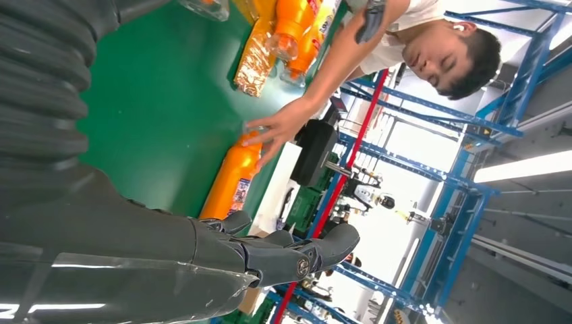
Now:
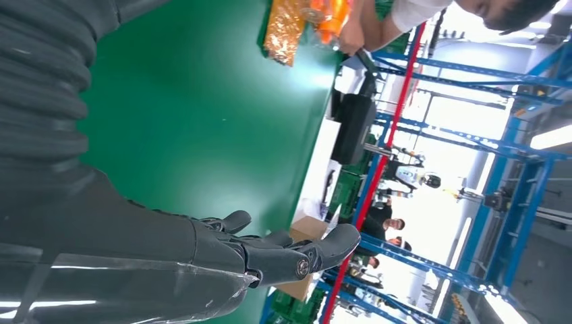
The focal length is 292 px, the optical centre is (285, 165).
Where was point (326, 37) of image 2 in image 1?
[294, 75]
